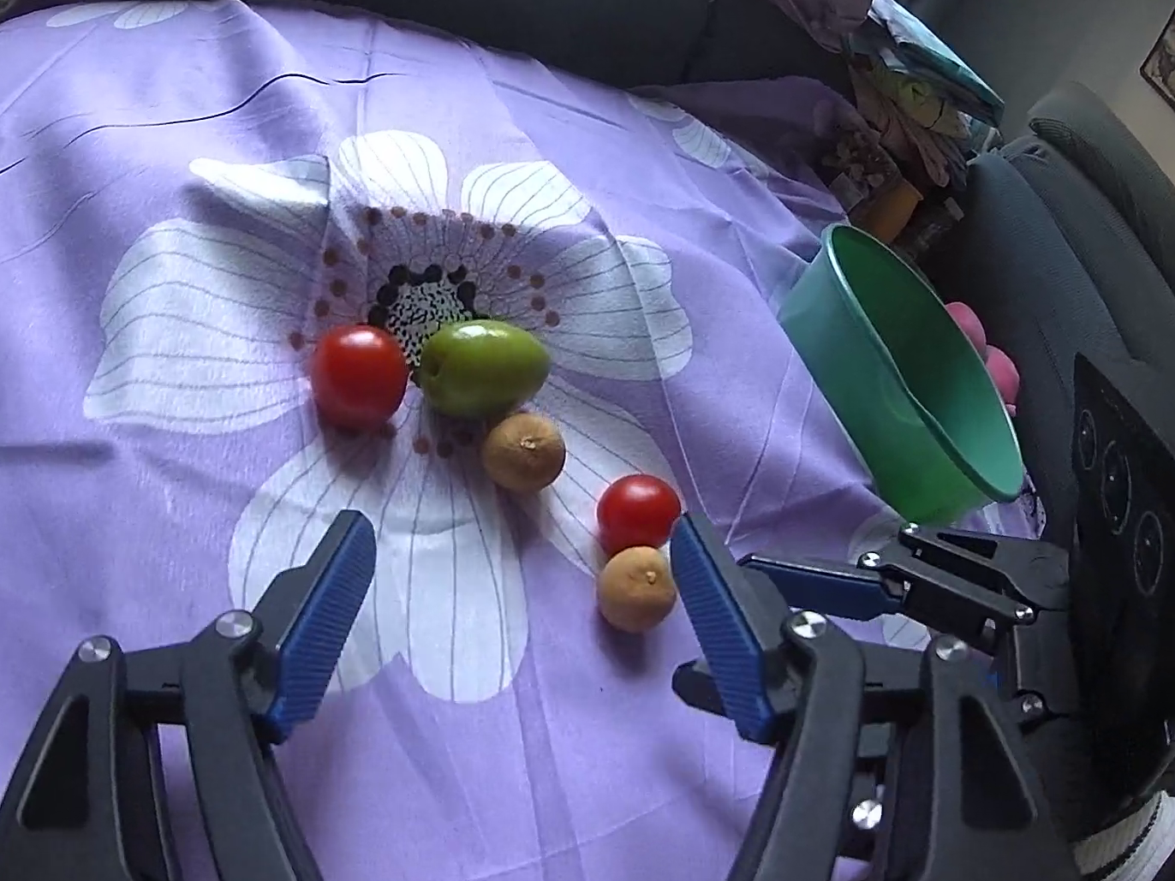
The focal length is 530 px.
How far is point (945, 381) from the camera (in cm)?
30.7
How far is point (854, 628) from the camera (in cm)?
17.1
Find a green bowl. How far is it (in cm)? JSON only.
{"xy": [921, 387], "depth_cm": 32.1}
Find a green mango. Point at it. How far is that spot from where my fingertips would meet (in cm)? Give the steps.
Where the fingertips would meet: pixel (530, 522), depth ≈ 13.1 cm
Green mango: pixel (479, 368), depth ≈ 16.7 cm
Ahead = object depth - fingertip depth = 16.7 - 13.1 = 3.6 cm
Right of the fingertips ≈ -1.6 cm
Down from the fingertips ≈ -4.0 cm
Total distance = √(ahead² + right² + down²) = √(3.6² + (-1.6)² + (-4.0)²) = 5.6 cm
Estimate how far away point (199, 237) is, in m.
0.147
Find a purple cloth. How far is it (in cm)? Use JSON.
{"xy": [108, 233], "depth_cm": 13.1}
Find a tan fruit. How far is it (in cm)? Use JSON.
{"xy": [636, 592], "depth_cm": 14.5}
